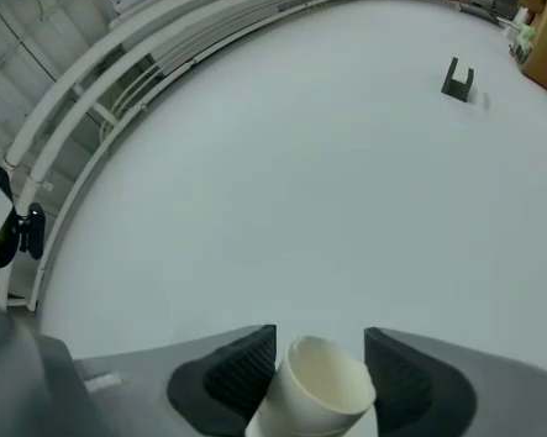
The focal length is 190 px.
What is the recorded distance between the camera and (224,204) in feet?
1.384

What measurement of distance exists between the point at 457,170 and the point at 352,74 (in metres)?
0.470

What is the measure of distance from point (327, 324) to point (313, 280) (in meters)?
0.074

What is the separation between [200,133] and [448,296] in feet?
2.469

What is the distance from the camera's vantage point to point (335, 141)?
40.5 centimetres

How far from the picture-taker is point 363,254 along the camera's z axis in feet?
0.926

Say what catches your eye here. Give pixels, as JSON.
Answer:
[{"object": "tube", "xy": [311, 400]}]

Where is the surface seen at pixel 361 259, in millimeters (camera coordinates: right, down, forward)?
(144, 68, 280)

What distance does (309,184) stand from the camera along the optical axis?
0.374 metres

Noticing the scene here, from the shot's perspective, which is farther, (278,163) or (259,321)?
(278,163)

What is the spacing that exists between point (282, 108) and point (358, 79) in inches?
10.77

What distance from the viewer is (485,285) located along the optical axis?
0.179 meters

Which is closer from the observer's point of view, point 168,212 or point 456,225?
point 456,225

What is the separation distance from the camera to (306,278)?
0.297 meters

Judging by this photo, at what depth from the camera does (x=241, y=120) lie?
0.546 metres

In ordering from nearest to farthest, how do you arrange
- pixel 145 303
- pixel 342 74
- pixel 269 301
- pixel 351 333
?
pixel 351 333, pixel 269 301, pixel 145 303, pixel 342 74

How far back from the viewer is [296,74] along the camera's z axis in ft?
1.944

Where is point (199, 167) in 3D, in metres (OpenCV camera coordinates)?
(-0.203, -0.139, 0.508)
